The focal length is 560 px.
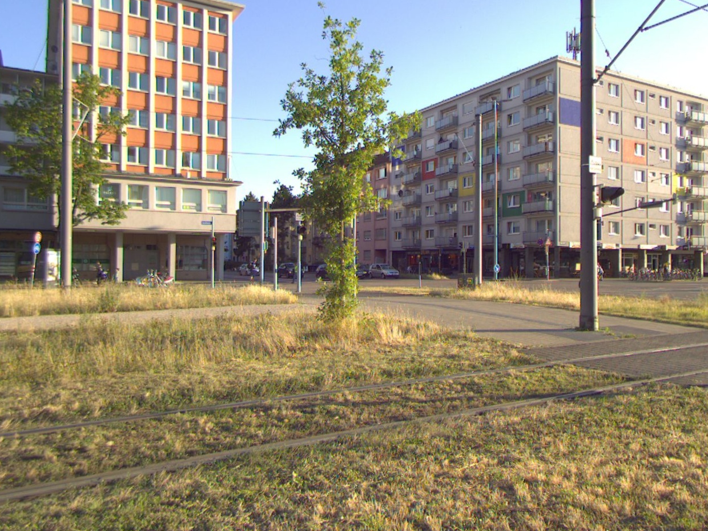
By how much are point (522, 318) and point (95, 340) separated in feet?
29.1

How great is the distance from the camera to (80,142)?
1502 inches

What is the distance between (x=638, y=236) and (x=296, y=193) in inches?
2367

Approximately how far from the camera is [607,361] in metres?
8.22

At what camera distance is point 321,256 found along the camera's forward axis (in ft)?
34.2

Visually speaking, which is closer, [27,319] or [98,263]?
[27,319]

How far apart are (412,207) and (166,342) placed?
68213mm

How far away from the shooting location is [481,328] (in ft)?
37.0

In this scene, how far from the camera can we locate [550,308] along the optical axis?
586 inches

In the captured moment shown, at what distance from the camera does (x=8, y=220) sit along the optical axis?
45.8m

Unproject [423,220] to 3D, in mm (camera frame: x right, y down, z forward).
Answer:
(9082, -5685, 73199)

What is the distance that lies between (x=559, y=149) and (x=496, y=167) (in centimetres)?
872

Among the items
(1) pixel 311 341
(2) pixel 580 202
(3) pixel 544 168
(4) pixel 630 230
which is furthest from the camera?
(4) pixel 630 230

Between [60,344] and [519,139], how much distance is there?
181 ft

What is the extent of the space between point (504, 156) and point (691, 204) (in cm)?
2545

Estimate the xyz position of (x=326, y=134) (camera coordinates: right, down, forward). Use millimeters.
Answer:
(-494, -2239, 9925)

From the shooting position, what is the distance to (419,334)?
413 inches

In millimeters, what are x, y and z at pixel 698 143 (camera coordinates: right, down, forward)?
(40498, -13809, 64993)

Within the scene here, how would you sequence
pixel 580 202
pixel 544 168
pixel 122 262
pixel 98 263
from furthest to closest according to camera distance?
1. pixel 544 168
2. pixel 122 262
3. pixel 98 263
4. pixel 580 202

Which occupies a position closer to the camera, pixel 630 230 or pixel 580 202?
pixel 580 202

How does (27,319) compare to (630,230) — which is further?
(630,230)

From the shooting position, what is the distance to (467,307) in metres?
14.9

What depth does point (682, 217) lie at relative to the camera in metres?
64.7
